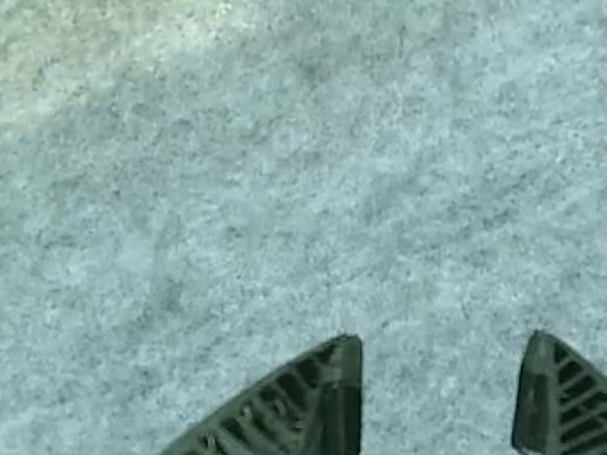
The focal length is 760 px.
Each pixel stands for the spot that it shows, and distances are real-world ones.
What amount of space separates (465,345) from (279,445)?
7.7cm

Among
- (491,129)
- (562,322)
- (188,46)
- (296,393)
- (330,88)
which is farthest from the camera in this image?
(188,46)

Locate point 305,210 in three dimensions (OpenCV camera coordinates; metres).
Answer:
(0.000, -0.004, 0.194)

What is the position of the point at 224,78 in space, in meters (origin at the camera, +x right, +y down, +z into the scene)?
(-0.022, -0.042, 0.218)

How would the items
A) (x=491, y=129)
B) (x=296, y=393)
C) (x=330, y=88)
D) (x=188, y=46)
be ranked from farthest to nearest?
(x=188, y=46) → (x=330, y=88) → (x=491, y=129) → (x=296, y=393)

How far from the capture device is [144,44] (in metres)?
0.233

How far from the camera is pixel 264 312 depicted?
18.9 centimetres

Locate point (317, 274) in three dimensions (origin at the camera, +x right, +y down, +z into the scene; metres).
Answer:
(0.003, 0.012, 0.187)

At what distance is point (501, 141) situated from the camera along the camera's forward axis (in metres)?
0.181

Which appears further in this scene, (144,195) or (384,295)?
(144,195)

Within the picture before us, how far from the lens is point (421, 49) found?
0.650 feet

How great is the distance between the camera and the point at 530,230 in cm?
17.1

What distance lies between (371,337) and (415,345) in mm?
11

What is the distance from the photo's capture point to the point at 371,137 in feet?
0.639

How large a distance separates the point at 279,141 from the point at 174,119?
3.4 centimetres

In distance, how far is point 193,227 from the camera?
205 mm

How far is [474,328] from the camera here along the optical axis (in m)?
0.169

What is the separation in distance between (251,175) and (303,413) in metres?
0.105

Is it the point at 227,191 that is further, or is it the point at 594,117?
the point at 227,191

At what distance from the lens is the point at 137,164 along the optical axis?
21.9 centimetres

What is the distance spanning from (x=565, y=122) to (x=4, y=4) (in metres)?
0.184

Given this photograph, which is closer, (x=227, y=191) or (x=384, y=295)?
(x=384, y=295)

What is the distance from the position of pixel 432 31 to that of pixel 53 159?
114 mm
